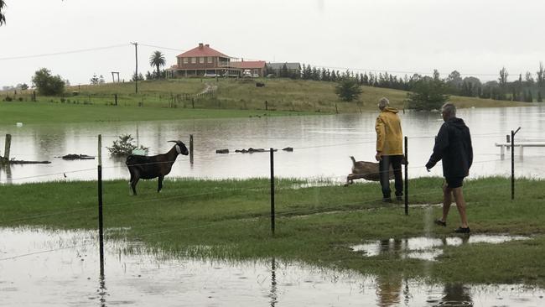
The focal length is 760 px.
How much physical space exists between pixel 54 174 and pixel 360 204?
14654 millimetres

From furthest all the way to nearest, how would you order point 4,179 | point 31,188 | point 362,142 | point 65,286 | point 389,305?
point 362,142 > point 4,179 > point 31,188 > point 65,286 > point 389,305

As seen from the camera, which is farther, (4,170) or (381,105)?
(4,170)

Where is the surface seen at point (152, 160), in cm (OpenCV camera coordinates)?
(-304, 18, 1908)

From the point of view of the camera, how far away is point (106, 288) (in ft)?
29.3

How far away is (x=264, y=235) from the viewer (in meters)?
11.9

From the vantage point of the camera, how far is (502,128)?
2402 inches

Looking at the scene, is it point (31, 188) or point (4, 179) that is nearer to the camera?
point (31, 188)

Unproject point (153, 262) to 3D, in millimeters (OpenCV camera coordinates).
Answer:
(-1642, 1493, 10383)

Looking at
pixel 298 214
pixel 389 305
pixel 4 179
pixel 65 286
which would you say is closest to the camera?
pixel 389 305

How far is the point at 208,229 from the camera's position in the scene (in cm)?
1282

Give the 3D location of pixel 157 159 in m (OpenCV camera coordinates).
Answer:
(-2.94, 0.16, 19.23)

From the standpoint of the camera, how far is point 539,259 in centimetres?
936

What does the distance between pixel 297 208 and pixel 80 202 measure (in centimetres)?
544

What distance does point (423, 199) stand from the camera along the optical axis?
52.1ft

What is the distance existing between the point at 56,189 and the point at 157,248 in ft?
31.6

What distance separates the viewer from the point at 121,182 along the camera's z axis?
22.0 metres

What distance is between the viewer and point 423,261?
9594mm

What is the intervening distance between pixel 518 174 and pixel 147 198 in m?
12.0

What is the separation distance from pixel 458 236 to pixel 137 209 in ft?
24.2

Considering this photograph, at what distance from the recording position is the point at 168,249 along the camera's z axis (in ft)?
36.5

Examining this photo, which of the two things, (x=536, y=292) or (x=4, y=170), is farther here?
(x=4, y=170)

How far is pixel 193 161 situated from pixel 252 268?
23.0 m
